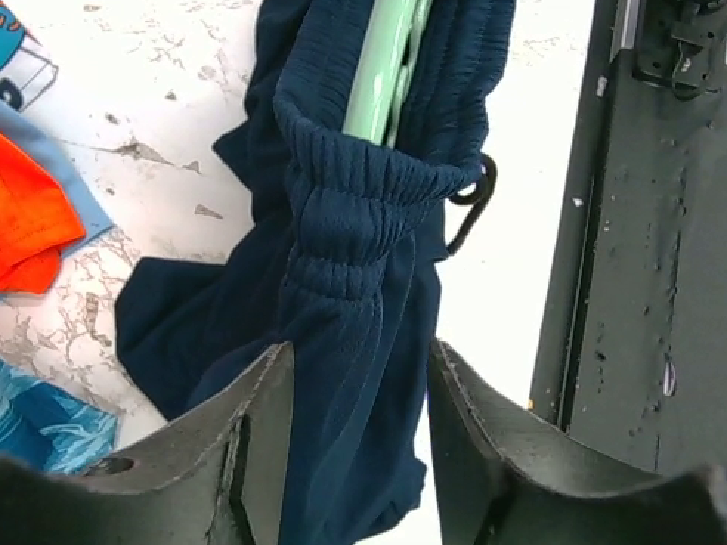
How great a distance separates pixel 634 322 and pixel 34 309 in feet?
1.34

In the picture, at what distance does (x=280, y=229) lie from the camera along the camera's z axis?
1.162 feet

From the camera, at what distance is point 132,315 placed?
37.1 centimetres

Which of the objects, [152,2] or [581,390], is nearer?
[581,390]

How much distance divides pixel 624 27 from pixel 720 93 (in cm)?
9.2

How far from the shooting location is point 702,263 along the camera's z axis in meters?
0.41

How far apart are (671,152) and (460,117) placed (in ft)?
1.00

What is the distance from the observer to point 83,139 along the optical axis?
1.370ft

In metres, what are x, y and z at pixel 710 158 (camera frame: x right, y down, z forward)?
(0.264, -0.087, 0.438)

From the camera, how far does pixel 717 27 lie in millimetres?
461

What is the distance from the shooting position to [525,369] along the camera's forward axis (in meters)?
0.39

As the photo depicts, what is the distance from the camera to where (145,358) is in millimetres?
365

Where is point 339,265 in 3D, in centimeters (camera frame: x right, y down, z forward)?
(-0.8, -0.2, 18.9)

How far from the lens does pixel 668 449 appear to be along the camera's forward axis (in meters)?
0.38

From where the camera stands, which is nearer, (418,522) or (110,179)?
(418,522)

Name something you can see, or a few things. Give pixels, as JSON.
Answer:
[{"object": "hanger", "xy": [380, 61]}, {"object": "shorts", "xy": [345, 254]}]

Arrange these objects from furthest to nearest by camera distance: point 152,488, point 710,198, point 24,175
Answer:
point 710,198 → point 24,175 → point 152,488

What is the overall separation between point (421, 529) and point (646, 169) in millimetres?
307
